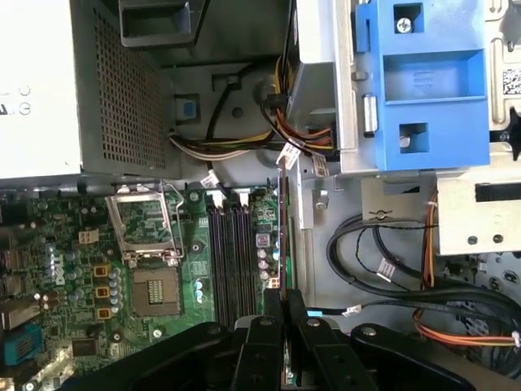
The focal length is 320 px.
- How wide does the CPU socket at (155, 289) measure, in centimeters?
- 4.0 cm
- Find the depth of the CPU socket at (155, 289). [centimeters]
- 27.7 cm
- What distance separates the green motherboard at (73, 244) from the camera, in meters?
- 0.271 m
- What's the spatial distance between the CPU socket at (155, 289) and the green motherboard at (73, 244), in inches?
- 3.1 in
